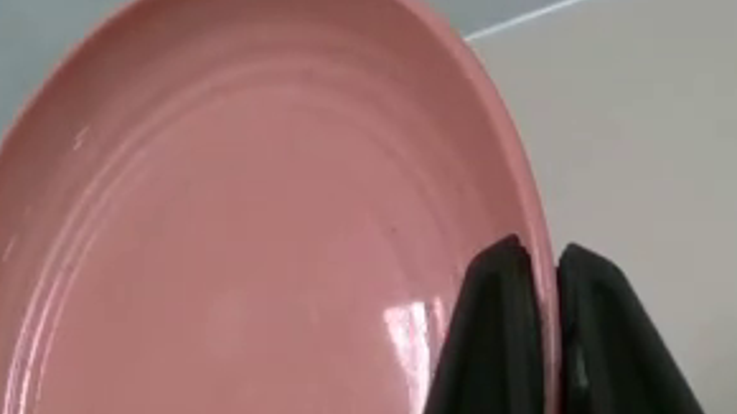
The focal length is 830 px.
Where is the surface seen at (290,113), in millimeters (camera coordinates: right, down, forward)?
(-14, -18, 169)

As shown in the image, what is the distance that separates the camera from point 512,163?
0.381 feet

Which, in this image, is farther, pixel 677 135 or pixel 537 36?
pixel 537 36

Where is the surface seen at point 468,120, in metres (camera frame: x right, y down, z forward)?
(0.016, -0.013, 0.133)

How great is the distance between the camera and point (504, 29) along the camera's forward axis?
63.1 cm

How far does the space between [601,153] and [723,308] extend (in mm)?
148

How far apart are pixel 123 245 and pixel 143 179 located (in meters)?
0.01

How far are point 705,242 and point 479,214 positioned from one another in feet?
0.86

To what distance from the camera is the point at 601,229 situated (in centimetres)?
40.3

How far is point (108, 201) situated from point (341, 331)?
70 mm

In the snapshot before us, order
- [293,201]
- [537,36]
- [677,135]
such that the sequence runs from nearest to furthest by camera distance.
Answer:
[293,201], [677,135], [537,36]

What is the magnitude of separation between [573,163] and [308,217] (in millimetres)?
323

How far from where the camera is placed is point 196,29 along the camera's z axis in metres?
0.18

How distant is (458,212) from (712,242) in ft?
0.85

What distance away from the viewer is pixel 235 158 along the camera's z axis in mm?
176

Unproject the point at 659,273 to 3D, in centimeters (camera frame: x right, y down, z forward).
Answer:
(13.1, 3.0, 35.9)

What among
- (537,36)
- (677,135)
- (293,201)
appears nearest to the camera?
(293,201)

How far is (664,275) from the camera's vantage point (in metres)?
0.36

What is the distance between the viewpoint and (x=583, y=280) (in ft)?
0.34

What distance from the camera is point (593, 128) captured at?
1.554ft

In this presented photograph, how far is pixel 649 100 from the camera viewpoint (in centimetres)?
46.5

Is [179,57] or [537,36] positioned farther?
[537,36]
